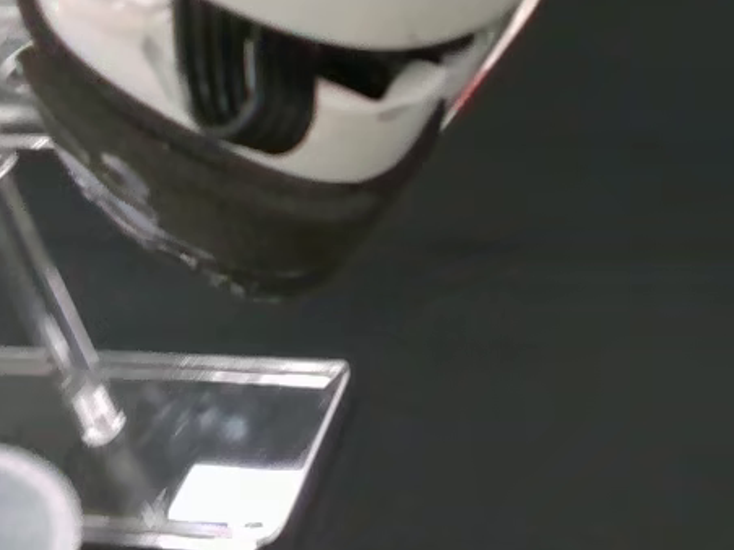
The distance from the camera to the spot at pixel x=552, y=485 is 37.6 centimetres.
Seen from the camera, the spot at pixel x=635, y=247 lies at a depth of 48.2 centimetres.
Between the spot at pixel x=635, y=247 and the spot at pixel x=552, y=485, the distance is 15.5 centimetres.
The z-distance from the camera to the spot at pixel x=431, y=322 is 46.8 centimetres.
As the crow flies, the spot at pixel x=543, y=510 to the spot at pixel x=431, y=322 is 12.5 centimetres.
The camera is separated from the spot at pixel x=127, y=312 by 52.3 centimetres.
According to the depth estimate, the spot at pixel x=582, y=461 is 38.3 centimetres from the camera.
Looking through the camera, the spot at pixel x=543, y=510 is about 36.8 centimetres away.
